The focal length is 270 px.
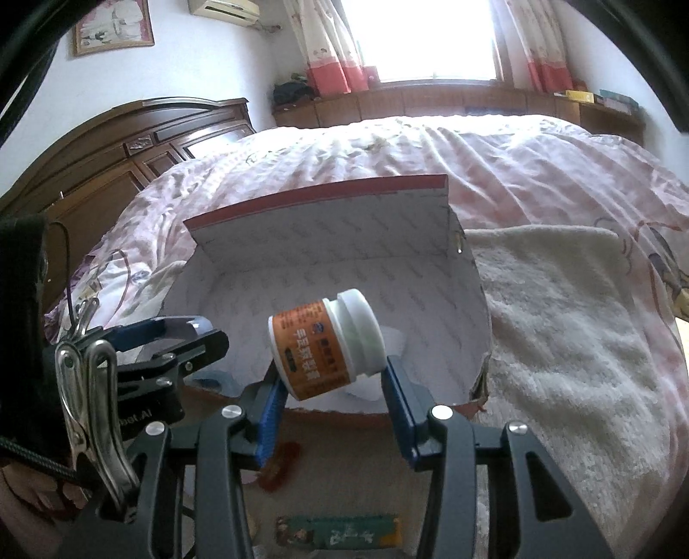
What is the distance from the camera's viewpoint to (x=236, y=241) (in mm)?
271

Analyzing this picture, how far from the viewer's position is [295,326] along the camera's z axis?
0.326ft

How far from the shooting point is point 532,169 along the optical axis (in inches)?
10.76

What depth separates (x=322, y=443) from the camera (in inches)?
6.32

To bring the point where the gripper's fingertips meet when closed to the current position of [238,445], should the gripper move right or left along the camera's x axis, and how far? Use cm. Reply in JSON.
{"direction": "left", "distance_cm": 2.9}

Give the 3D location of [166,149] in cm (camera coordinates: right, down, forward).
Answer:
(-82.0, -71.0, 95.7)

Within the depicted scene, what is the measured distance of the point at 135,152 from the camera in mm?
841

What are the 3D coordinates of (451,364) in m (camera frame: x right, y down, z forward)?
(0.084, 0.050, 0.170)

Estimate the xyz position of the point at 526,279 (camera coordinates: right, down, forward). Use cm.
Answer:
(17.6, -1.3, 19.5)

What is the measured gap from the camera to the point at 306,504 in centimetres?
13.2

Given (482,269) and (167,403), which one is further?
(482,269)

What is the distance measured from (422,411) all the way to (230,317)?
0.761 ft

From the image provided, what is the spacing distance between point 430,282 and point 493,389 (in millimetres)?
108

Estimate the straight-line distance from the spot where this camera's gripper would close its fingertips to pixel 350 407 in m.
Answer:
0.059

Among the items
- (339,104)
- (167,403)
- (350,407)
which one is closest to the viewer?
(167,403)

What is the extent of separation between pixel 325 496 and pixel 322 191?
230 mm

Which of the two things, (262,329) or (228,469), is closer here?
(228,469)

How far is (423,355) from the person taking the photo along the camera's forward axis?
0.594ft

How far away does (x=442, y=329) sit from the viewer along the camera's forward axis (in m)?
0.190

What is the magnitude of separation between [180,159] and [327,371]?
1.392 m

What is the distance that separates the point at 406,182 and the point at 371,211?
0.041 meters

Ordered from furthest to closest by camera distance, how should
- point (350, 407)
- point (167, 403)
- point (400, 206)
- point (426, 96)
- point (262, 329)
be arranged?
point (426, 96), point (262, 329), point (400, 206), point (350, 407), point (167, 403)

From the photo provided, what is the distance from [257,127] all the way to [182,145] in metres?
0.905

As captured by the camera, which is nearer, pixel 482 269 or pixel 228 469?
pixel 228 469

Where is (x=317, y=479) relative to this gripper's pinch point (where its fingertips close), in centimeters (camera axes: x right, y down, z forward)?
(-1.2, 8.6, 1.4)

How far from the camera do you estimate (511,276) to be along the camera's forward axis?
7.97 inches

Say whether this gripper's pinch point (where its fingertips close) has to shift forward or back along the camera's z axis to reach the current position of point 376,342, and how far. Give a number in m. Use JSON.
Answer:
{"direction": "back", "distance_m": 0.034}
